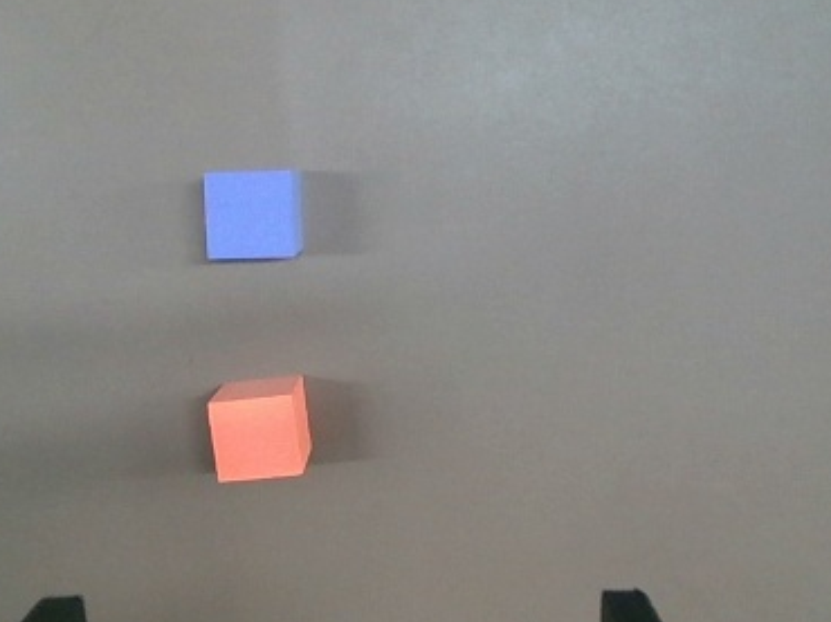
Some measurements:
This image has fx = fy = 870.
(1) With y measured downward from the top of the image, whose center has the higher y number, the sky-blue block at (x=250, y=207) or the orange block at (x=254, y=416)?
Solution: The orange block.
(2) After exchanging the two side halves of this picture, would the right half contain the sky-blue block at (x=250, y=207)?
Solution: Yes.
